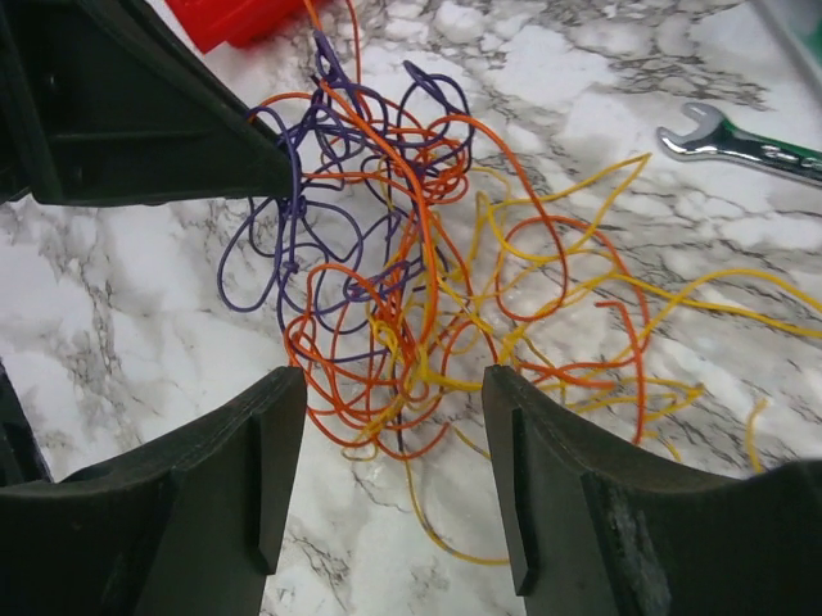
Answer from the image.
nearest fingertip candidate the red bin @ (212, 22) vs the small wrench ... the small wrench
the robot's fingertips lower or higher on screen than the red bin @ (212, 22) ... lower
